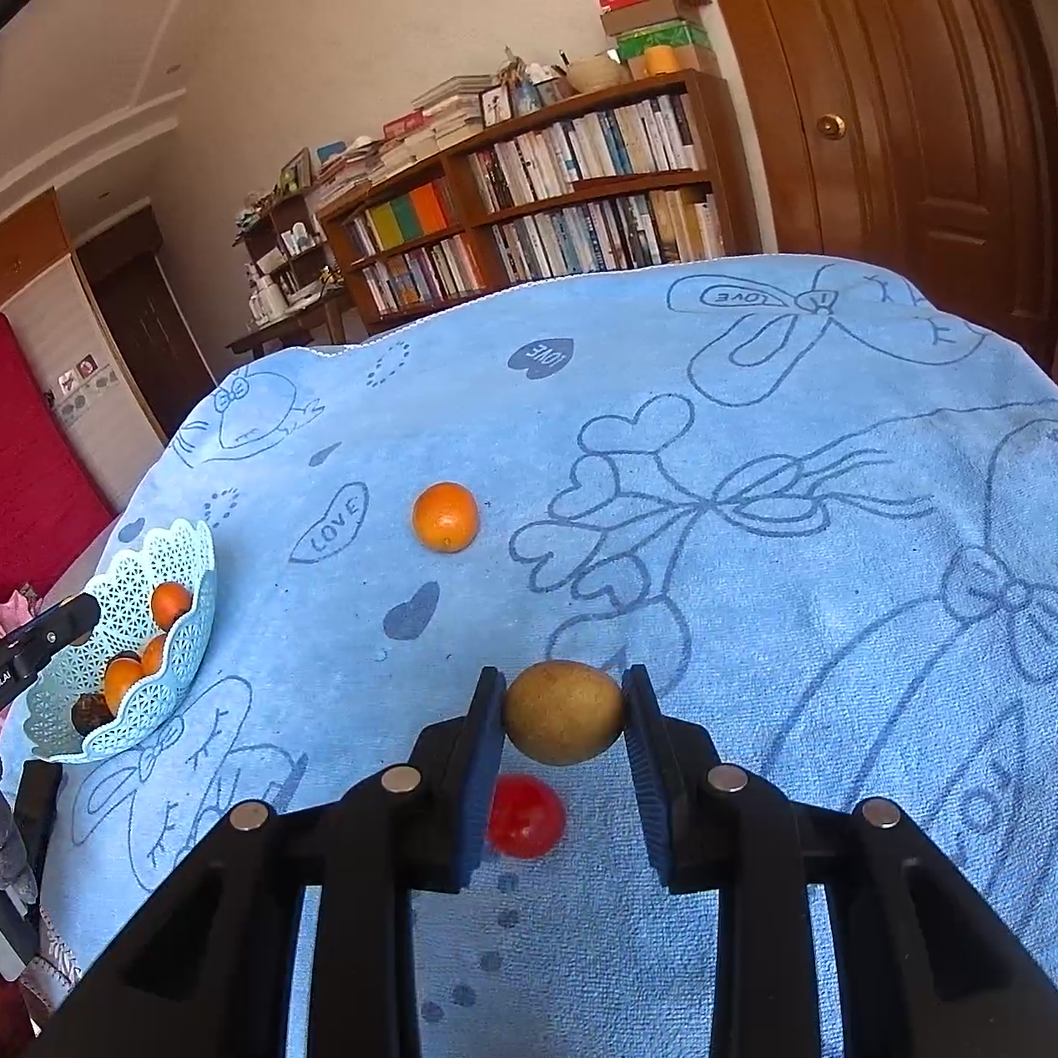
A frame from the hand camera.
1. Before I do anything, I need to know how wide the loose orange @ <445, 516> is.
0.038 metres
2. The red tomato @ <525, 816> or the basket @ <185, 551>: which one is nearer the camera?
The red tomato
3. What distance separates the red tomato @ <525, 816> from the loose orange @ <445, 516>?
0.167 metres
